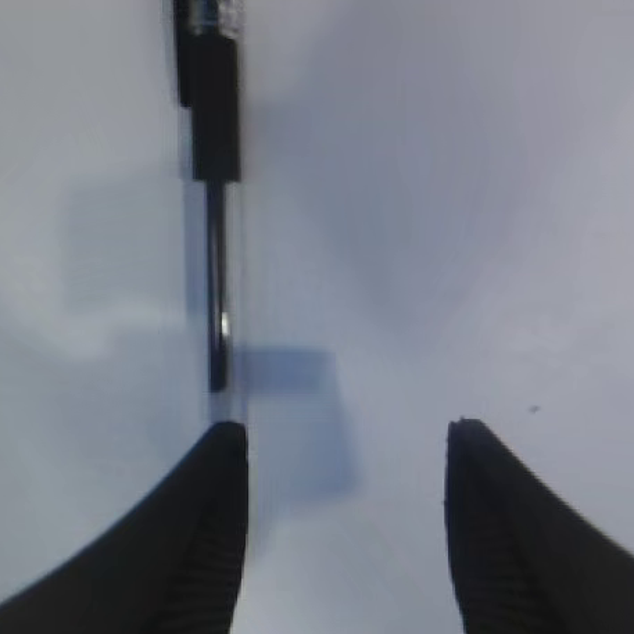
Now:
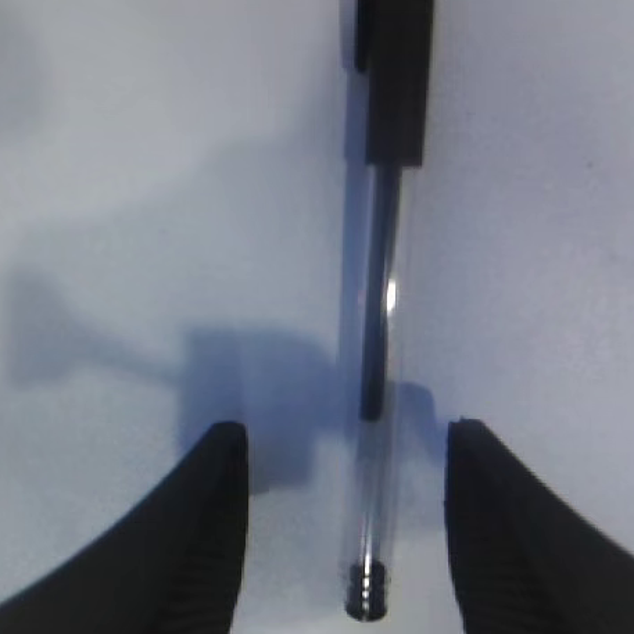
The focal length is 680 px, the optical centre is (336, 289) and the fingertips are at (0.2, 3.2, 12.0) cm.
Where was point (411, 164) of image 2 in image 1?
[232, 180]
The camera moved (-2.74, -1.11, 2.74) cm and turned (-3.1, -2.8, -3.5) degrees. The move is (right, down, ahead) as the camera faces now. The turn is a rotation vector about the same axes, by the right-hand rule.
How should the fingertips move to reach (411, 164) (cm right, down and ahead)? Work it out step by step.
In image 1: (232, 180)
Lens distortion: small
Without the rotation = (232, 180) rotated by (3.1, 2.8, 3.5) degrees = (273, 138)
Shift in x = 273 - 411 = -138 px
Pixels from centre = 273 - 336 = -63 px
Depth = (focal length * move right - pixels from centre * move ahead) / shift = (680 * (-2.74) - (-63) * 2.74) / (-138) = (-1863.2 - (-172.62)) / (-138) = -1690.58 / (-138) = 12.3 cm
Right of the camera = (x - centre x) * depth / focal length = (411 - 336) * 12.3 / 680 = 1.4 cm
Down from the camera = (y - centre y) * depth / focal length = (164 - 289) * 12.3 / 680 = -2.3 cm
Offset = (right, down, depth) - fingertips = (1.4, -2.3, 12.3) - (0.2, 3.2, 12.0) = (1.2, -5.5, 0.3) cm
Would the fingertips close on that exact spot? no
